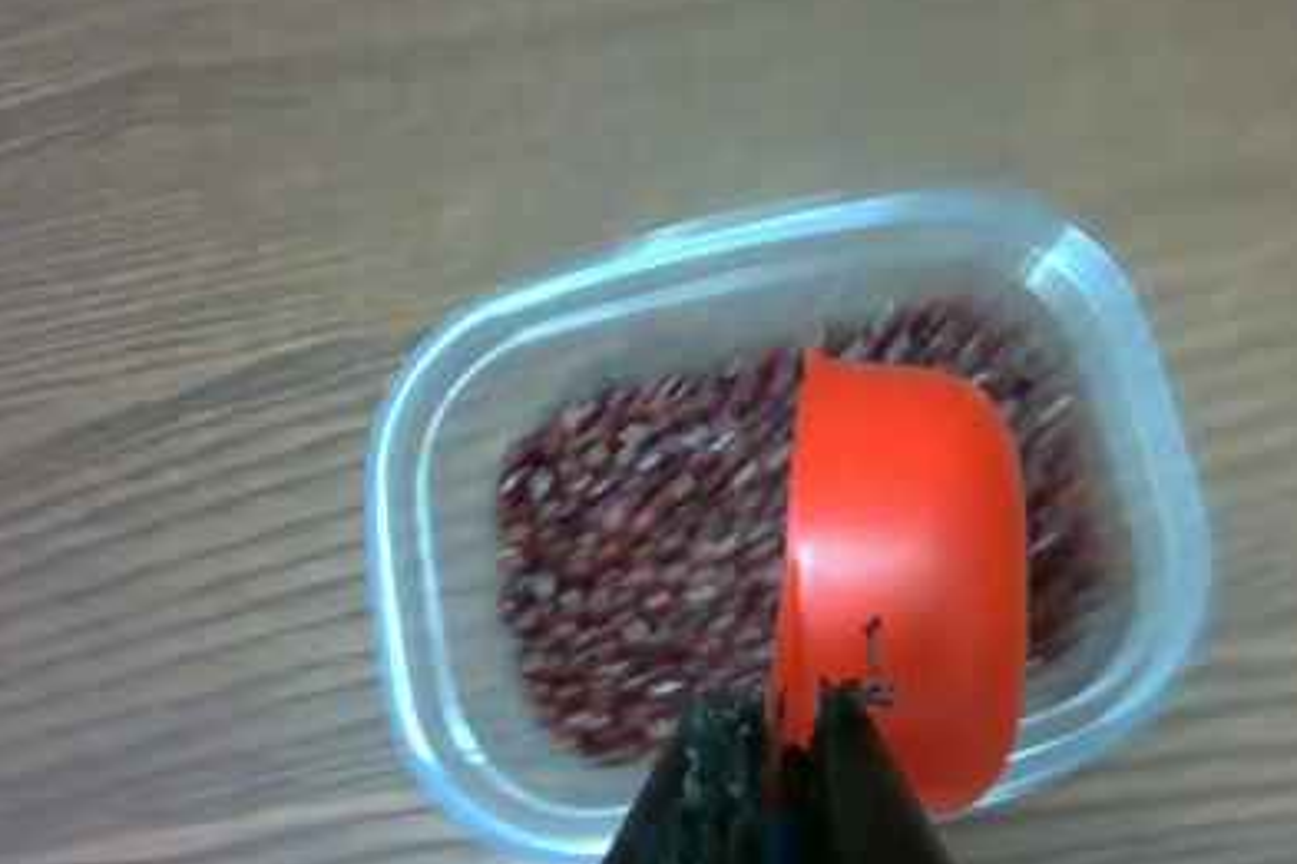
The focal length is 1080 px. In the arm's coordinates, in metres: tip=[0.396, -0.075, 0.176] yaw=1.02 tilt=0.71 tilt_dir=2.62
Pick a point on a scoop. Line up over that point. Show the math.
Scoop: pixel (904, 504)
Where the gripper would land: (826, 700)
Gap right in the picture ≈ 0.011 m
Gap up in the picture ≈ 0.026 m
Picture right, in the arm's axes = (cos(yaw), sin(yaw)) = (cos(1.02), sin(1.02)) = (0.523, 0.852)
Picture up, in the arm's axes = (-sin(yaw), cos(yaw)) = (-0.852, 0.523)
Move = gap right × picture right + gap up × picture up = 0.011 × (0.523, 0.852) + 0.026 × (-0.852, 0.523) = (-0.016, 0.023) m
Target = tip + move = (0.396, -0.075) + (-0.016, 0.023) = (0.380, -0.052) m
Length of the move = √((-0.016)² + 0.023²) = 0.028 m
Already lined up (within 0.02 m)? 0.028 ≥ 0.02, so no
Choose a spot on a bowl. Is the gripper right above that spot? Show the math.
Bowl: pixel (729, 283)
Where the gripper would land: (826, 700)
Gap right in the picture ≈ -0.020 m
Gap up in the picture ≈ 0.085 m
Picture right, in the arm's axes = (cos(yaw), sin(yaw)) = (cos(1.02), sin(1.02)) = (0.523, 0.852)
Picture up, in the arm's axes = (-sin(yaw), cos(yaw)) = (-0.852, 0.523)
Move = gap right × picture right + gap up × picture up = -0.020 × (0.523, 0.852) + 0.085 × (-0.852, 0.523) = (-0.083, 0.027) m
Target = tip + move = (0.396, -0.075) + (-0.083, 0.027) = (0.313, -0.048) m
Length of the move = √((-0.083)² + 0.027²) = 0.087 m
Lined up (within 0.02 m)? 0.087 ≥ 0.02, so no
